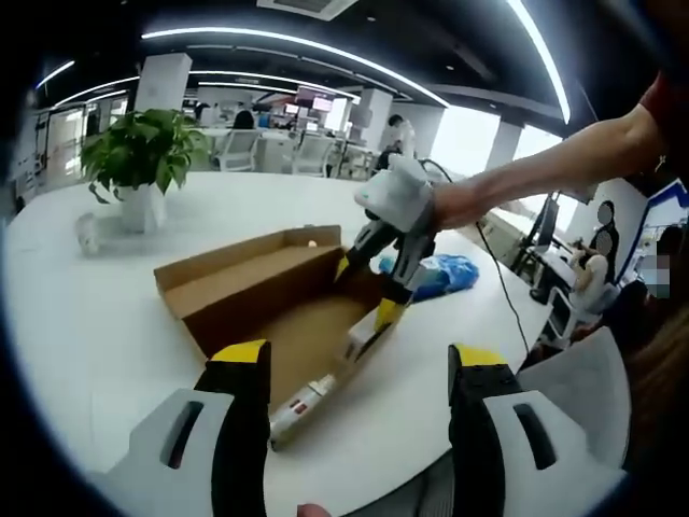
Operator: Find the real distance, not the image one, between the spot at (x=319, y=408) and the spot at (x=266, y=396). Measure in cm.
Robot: The estimated distance from the spot at (x=266, y=396) to the spot at (x=319, y=408) is 19.3 cm.
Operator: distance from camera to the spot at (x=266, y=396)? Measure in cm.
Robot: The spot at (x=266, y=396) appears at a camera distance of 7.8 cm.
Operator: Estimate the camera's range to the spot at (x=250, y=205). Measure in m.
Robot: The distance between the lens and the spot at (x=250, y=205) is 0.663 m.
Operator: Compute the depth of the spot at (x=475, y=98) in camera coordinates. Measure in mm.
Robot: From the viewpoint of this photo, the spot at (x=475, y=98) is 4248 mm away.
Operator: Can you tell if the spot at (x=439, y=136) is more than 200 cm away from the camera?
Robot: yes
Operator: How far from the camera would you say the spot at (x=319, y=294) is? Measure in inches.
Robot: The spot at (x=319, y=294) appears at a camera distance of 15.8 in.
